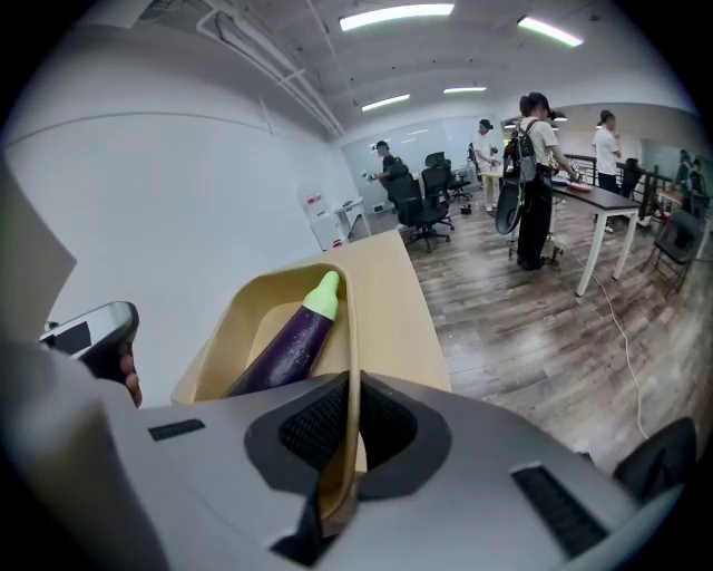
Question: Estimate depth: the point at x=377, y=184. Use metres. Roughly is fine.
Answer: 4.2

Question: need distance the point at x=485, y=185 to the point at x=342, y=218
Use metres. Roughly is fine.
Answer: 2.8

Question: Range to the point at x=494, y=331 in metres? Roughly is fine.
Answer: 0.9

